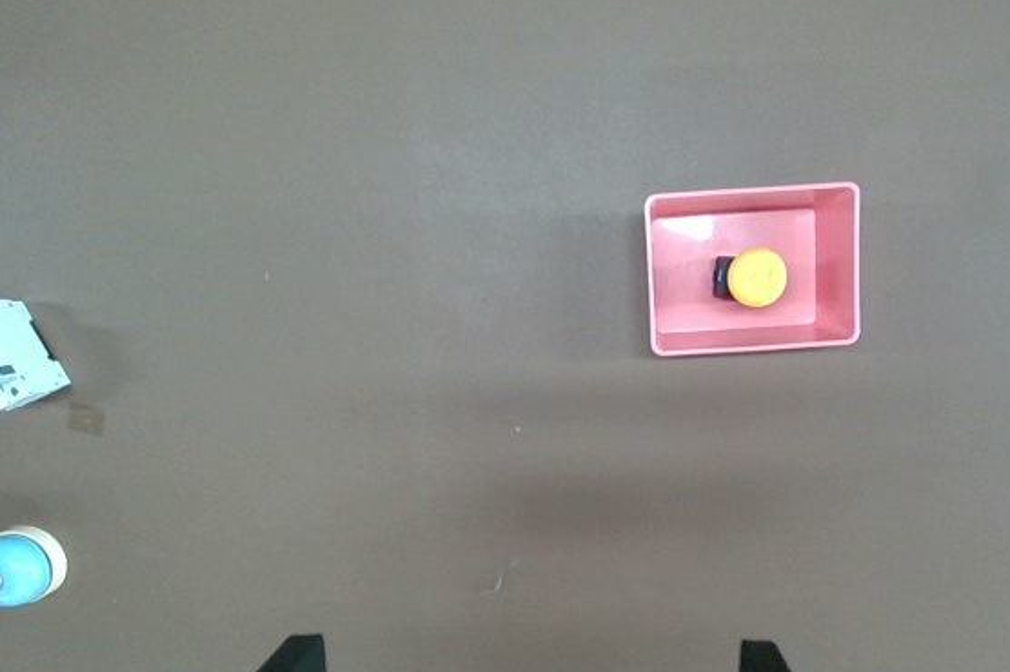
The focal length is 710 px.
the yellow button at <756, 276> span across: 3.9 cm
